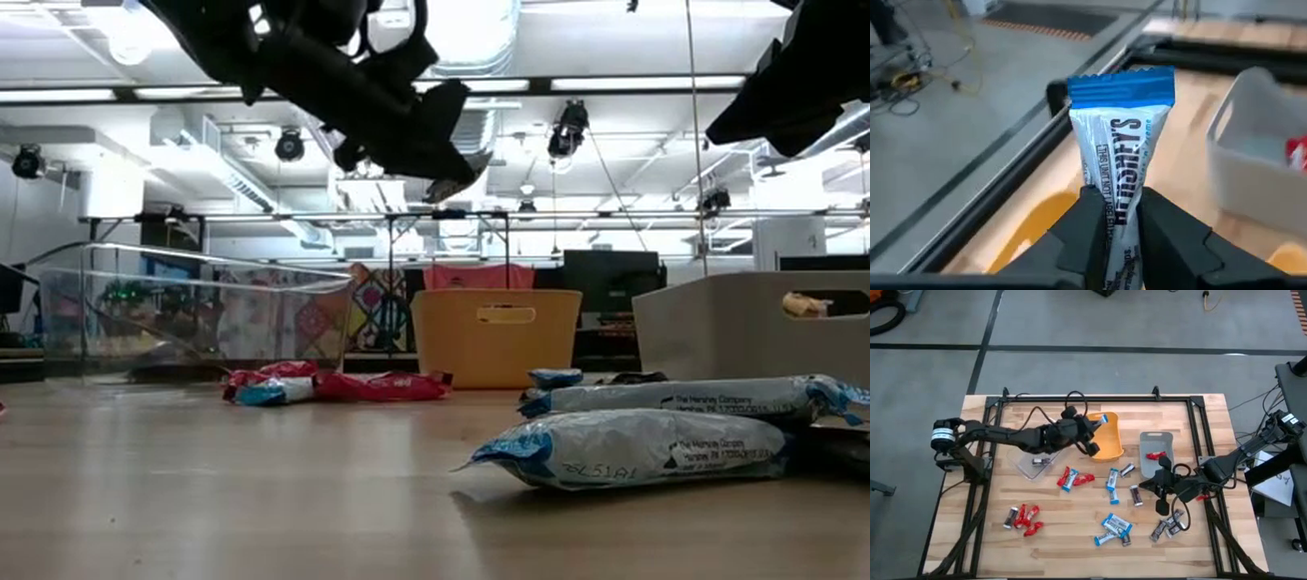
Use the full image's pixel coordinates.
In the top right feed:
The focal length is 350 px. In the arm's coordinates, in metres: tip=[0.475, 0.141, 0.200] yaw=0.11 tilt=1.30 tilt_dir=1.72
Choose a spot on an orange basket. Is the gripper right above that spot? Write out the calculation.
Orange basket: pixel (1026, 226)
Going straight down, the gripper lands at: (1119, 201)
Offset right in the picture ≈ -0.076 m
Offset up in the picture ≈ 0.102 m (measured parallel to the ground, though from here the point appears below the landing spot)
Picture right, in the arm's axes = (cos(yaw), sin(yaw)) = (cos(0.11), sin(0.11)) = (0.994, 0.110)
Picture up, in the arm's axes = (-sin(yaw), cos(yaw)) = (-0.110, 0.994)
Move = offset right * picture right + offset up * picture up = -0.076 * (0.994, 0.110) + 0.102 * (-0.110, 0.994) = (-0.087, 0.093) m
Target = tip + move = (0.475, 0.141) + (-0.087, 0.093) = (0.388, 0.234) m
Length of the move = sqrt((-0.087)^2 + 0.093^2) = 0.127 m
Lined up (within 0.02 m)? 0.127 >= 0.02, so no
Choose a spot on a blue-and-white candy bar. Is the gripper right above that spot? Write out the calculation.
Blue-and-white candy bar: pixel (1119, 149)
Going straight down, the gripper lands at: (1119, 201)
Offset right in the picture ≈ 0.002 m
Offset up in the picture ≈ 0.001 m
Picture right, in the arm's axes = (cos(yaw), sin(yaw)) = (cos(0.11), sin(0.11)) = (0.994, 0.110)
Picture up, in the arm's axes = (-sin(yaw), cos(yaw)) = (-0.110, 0.994)
Move = offset right * picture right + offset up * picture up = 0.002 * (0.994, 0.110) + 0.001 * (-0.110, 0.994) = (0.002, 0.001) m
Target = tip + move = (0.475, 0.141) + (0.002, 0.001) = (0.477, 0.142) m
Length of the move = sqrt(0.002^2 + 0.001^2) = 0.002 m
Lined up (within 0.02 m)? 0.002 < 0.02, so yes
